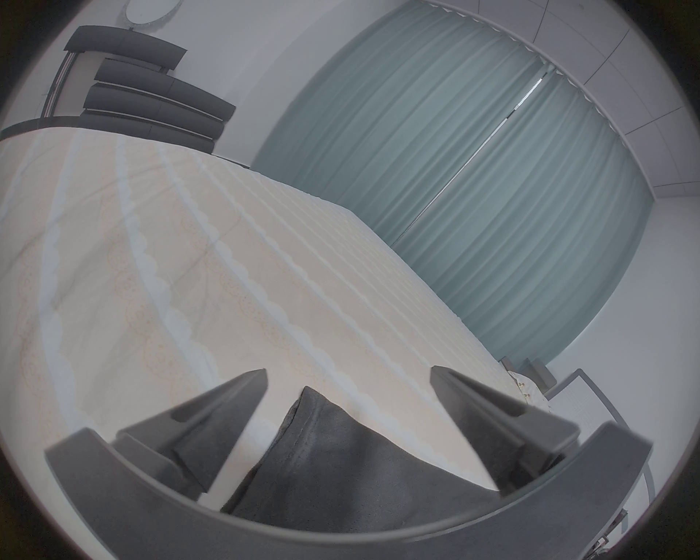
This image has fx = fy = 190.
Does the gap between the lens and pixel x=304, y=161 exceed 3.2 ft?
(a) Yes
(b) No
a
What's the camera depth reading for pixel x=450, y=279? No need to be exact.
4 ft
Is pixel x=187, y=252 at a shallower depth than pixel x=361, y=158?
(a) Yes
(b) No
a
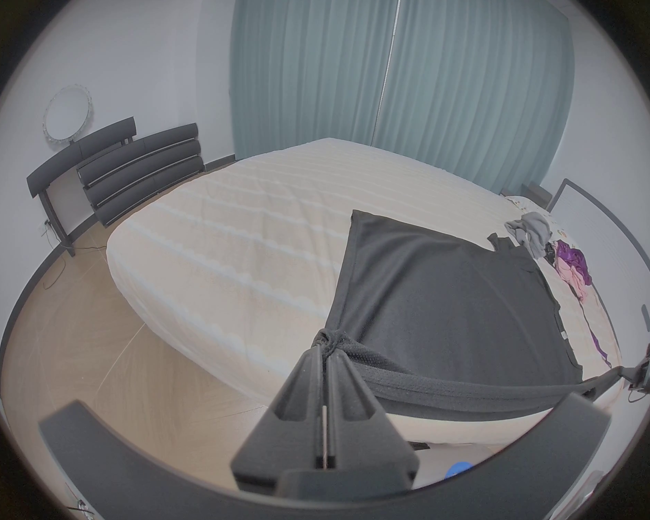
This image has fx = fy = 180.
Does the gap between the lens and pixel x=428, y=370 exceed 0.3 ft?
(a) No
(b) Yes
b
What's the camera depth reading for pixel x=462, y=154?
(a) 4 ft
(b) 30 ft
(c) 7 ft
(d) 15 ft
a
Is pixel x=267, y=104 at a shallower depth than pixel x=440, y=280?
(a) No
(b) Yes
a
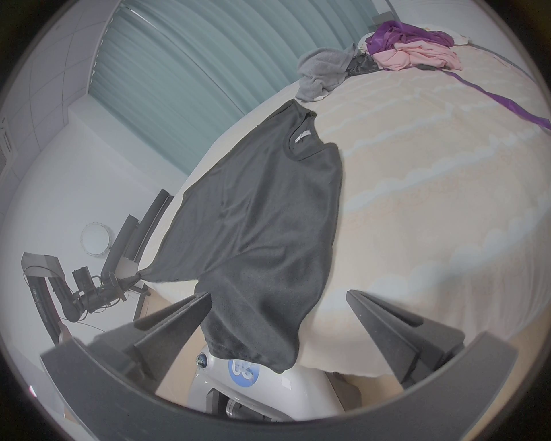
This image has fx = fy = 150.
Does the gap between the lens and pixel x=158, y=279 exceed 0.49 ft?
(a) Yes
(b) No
a
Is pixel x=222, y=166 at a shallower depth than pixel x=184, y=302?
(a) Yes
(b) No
b
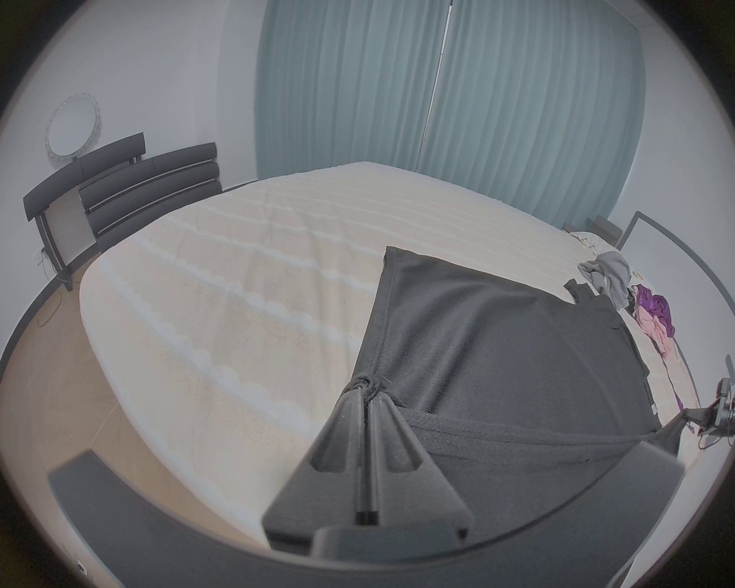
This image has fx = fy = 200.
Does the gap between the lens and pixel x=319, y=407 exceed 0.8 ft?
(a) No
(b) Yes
a
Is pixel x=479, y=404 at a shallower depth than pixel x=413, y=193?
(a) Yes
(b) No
a
